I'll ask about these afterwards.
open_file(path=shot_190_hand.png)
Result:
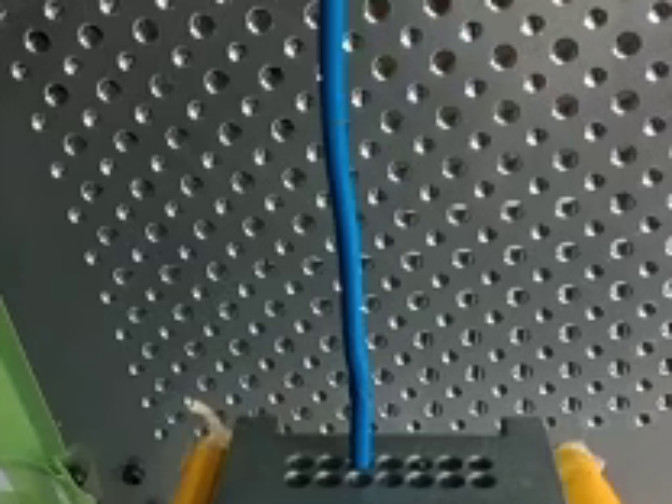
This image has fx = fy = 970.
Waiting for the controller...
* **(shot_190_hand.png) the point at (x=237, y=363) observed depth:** 41.6 centimetres
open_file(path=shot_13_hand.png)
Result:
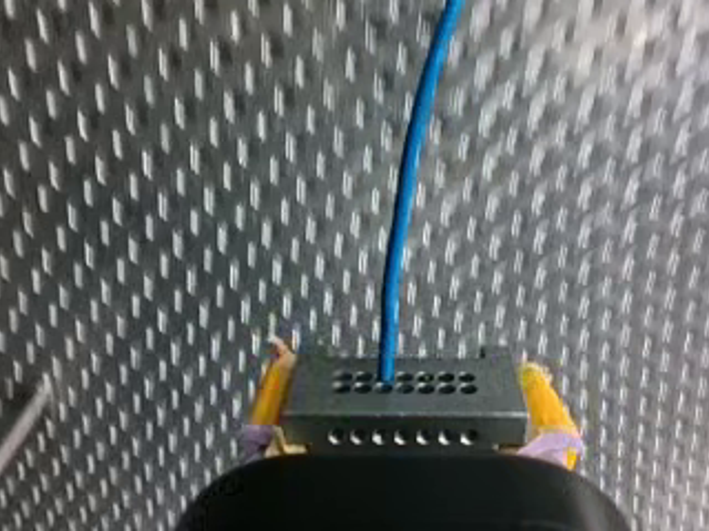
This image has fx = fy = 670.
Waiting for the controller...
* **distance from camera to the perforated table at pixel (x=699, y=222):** 27.5 centimetres
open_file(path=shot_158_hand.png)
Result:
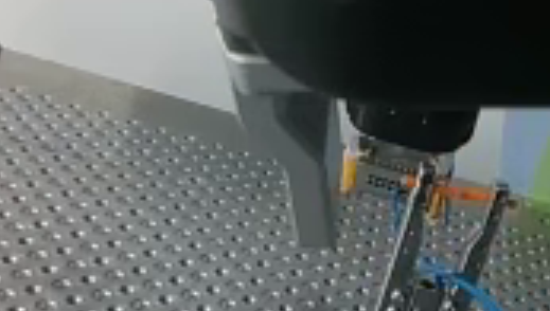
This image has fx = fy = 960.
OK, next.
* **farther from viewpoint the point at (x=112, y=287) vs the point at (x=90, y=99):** The point at (x=90, y=99)
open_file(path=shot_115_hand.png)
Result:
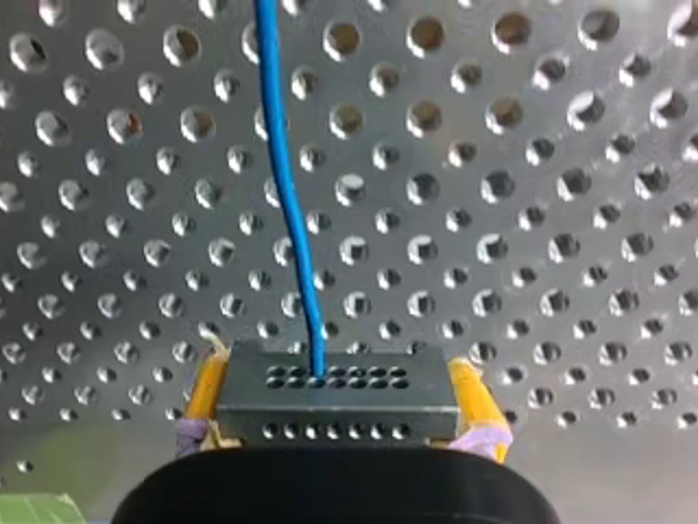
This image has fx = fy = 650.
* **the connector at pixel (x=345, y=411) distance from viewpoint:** 10.2 centimetres
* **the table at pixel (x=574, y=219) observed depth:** 18.6 centimetres
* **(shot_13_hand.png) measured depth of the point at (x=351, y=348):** 31.6 centimetres
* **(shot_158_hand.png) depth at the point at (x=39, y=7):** 120.5 centimetres
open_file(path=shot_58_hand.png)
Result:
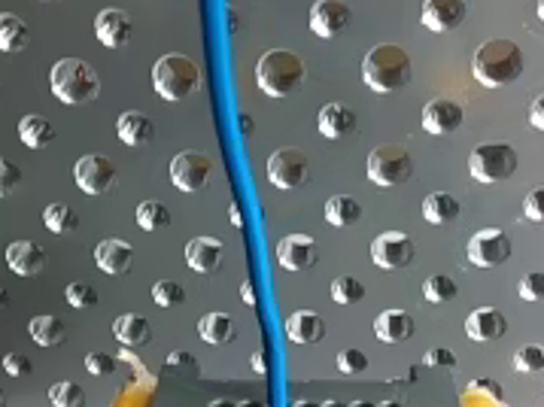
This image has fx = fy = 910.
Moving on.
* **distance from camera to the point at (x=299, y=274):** 19.6 centimetres
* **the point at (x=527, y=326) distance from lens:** 19.7 centimetres
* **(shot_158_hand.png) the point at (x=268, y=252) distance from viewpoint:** 57.8 centimetres
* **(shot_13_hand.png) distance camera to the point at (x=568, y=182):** 27.0 centimetres
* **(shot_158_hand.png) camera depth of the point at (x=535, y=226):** 69.5 centimetres
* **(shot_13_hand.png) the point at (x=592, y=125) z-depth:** 25.8 centimetres
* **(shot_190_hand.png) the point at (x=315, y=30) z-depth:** 32.2 centimetres
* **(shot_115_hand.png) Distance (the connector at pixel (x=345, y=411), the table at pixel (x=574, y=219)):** 11.0 centimetres
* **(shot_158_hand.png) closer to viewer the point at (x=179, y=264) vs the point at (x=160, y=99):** The point at (x=179, y=264)
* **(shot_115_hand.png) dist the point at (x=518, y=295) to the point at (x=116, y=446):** 16.1 centimetres
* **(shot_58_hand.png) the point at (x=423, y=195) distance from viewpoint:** 18.3 centimetres
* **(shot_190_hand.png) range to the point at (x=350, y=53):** 32.7 centimetres
